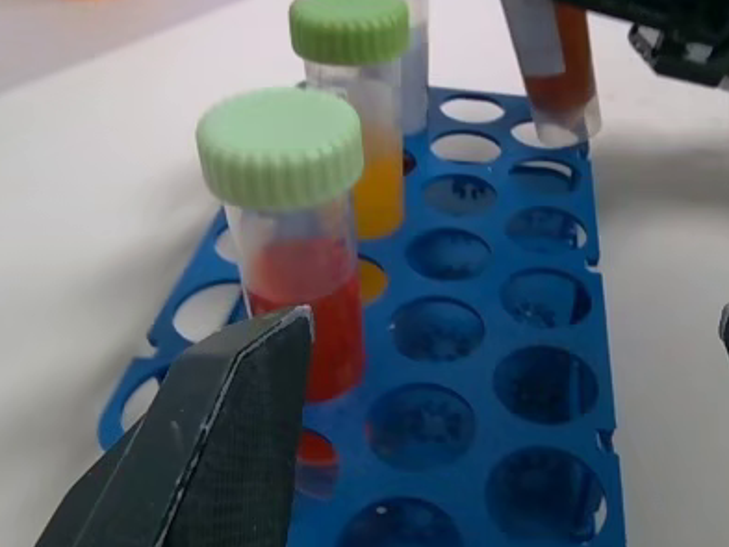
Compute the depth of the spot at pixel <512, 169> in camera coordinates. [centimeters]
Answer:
From the lens, the spot at pixel <512, 169> is about 25.4 centimeters away.
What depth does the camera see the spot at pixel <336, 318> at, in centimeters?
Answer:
In this image, the depth of the spot at pixel <336, 318> is roughly 16.8 centimeters.
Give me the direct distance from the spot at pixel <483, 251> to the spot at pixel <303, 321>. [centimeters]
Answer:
The spot at pixel <483, 251> and the spot at pixel <303, 321> sit about 13.2 centimeters from each other.
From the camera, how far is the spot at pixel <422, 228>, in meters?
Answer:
From the lens, the spot at pixel <422, 228> is about 0.231 meters away.
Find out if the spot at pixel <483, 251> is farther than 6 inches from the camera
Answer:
Yes
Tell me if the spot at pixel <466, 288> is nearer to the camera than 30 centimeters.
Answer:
Yes
